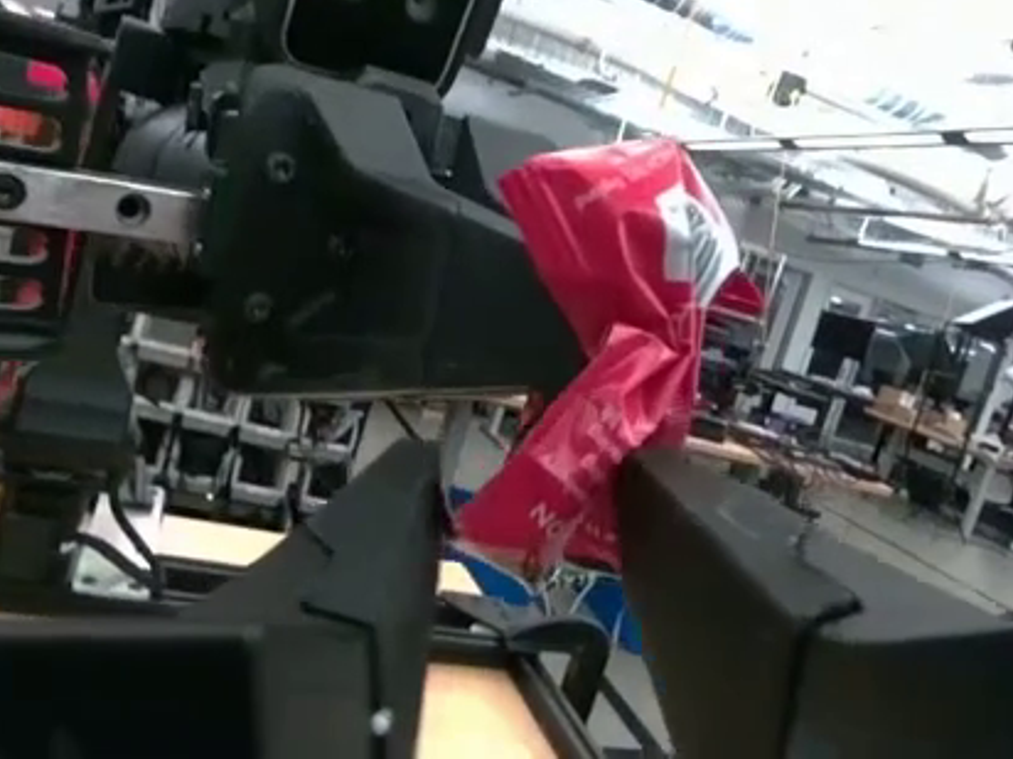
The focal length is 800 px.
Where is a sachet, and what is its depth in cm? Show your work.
Pixel: (628, 244)
Opposite edges: (589, 561), (644, 140)
Size in the image = √((644 − 589)² + (561 − 140)²) = 425 px
Physical size ≈ 5.6 cm
Distance from the camera = focal length × physical size / size in the image = 800 × 5.6 / 425 = 10.5 cm
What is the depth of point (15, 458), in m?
0.488
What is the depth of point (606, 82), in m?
4.923
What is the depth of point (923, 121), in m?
4.807
